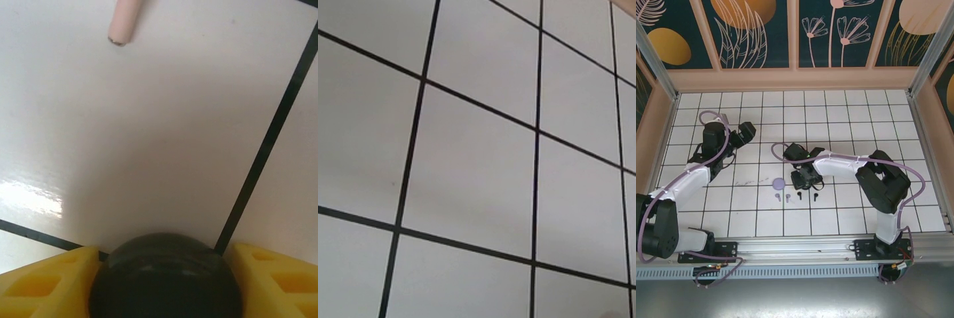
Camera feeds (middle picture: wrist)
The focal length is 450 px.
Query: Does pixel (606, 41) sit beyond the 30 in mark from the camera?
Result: No.
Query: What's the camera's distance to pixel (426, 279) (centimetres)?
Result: 25.7 cm.
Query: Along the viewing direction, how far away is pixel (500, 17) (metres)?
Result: 0.360 m.
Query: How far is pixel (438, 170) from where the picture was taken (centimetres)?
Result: 28.3 cm.
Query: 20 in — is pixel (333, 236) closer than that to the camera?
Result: Yes.
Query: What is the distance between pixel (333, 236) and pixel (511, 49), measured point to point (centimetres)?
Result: 20.2 cm.
